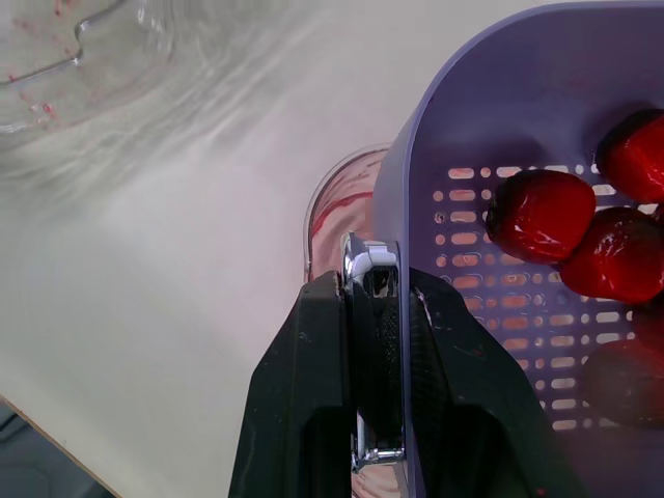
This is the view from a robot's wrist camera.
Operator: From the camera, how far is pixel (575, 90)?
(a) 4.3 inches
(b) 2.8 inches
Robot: (a)
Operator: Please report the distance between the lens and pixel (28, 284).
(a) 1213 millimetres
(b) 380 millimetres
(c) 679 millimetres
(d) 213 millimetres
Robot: (d)
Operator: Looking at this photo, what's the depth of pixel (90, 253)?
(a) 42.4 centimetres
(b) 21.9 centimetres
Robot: (b)
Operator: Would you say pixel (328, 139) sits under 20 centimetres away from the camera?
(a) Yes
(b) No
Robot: (b)
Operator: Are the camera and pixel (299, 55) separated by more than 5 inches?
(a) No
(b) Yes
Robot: (b)
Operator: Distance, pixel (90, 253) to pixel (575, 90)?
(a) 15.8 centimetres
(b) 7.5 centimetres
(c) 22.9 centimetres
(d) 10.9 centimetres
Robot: (c)
